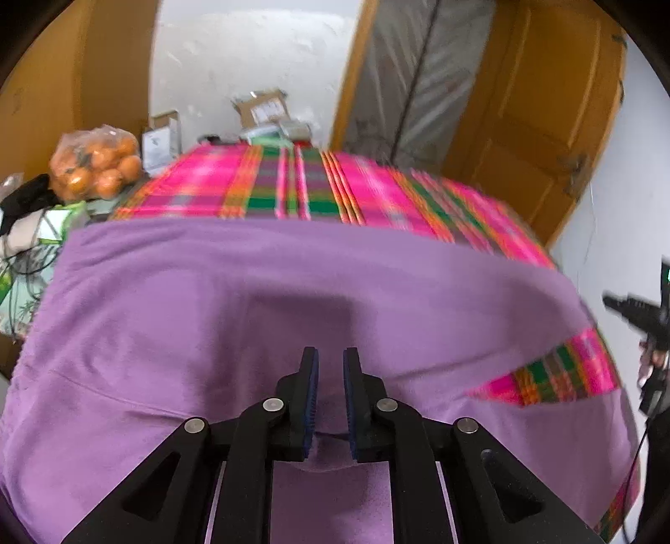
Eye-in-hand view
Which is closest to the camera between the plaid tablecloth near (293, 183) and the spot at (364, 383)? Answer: Pretty sure it's the spot at (364, 383).
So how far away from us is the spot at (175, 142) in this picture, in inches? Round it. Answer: Close to 36 inches.
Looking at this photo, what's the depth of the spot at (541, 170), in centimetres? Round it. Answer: About 72 centimetres from the camera.
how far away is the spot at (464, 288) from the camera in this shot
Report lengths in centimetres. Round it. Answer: Roughly 23 centimetres.
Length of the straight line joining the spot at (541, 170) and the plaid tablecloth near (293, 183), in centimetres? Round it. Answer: Approximately 105 centimetres.
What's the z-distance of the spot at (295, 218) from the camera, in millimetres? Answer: 275 millimetres.
